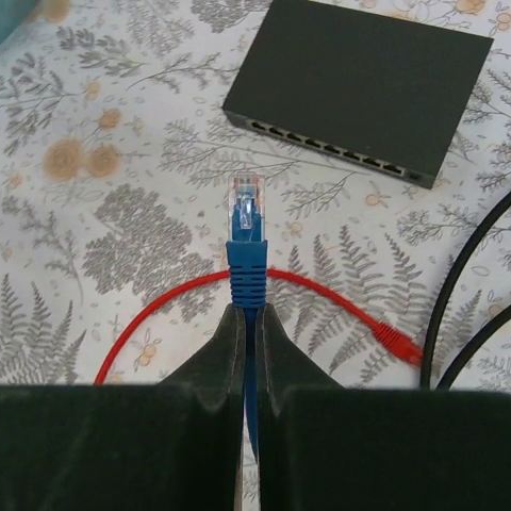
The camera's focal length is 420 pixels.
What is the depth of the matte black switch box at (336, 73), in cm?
29.8
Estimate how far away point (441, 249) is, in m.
0.274
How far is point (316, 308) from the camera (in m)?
0.287
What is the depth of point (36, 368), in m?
0.333
